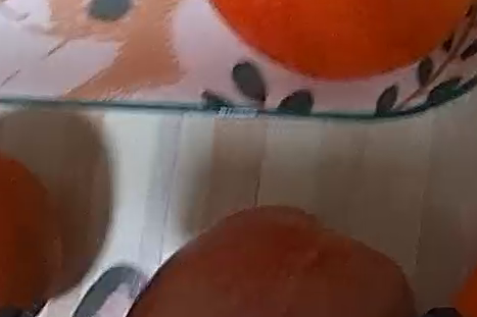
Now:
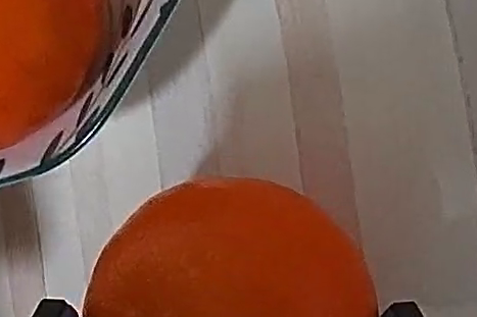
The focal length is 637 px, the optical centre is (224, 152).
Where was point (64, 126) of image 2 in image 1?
[398, 83]
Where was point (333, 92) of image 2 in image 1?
out of view
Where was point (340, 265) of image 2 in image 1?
out of view
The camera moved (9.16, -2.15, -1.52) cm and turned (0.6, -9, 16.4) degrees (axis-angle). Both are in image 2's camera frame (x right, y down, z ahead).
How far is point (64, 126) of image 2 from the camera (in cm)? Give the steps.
Same point in image 1: (398, 83)
Lens distortion: too large to triangulate
Depth ≈ 14.6 cm
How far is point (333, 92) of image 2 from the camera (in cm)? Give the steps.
Same point in image 1: out of view, so can't triangulate
Depth ≈ 14.6 cm
